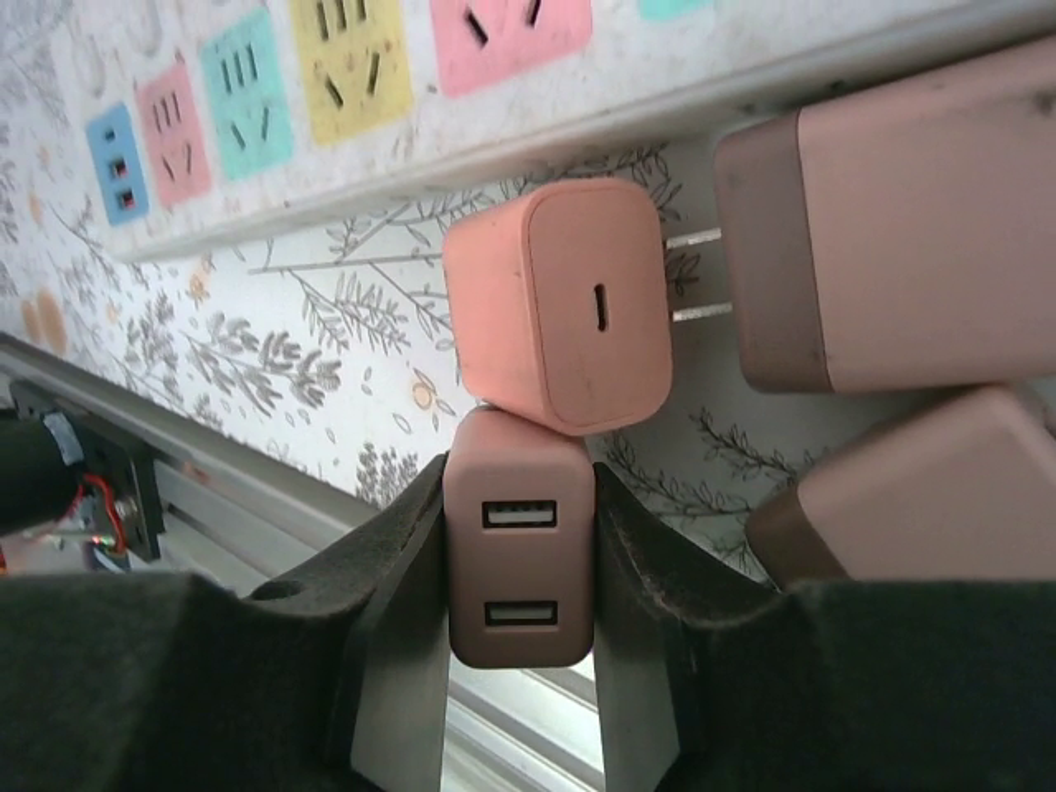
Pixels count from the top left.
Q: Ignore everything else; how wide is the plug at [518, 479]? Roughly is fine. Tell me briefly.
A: The estimated width of the plug at [518, 479] is 25 mm.
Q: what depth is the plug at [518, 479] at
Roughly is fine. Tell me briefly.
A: From where the picture was taken, the plug at [518, 479] is about 110 mm away.
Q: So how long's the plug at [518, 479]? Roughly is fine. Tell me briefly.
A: Taking its longest dimension, the plug at [518, 479] measures about 45 mm.
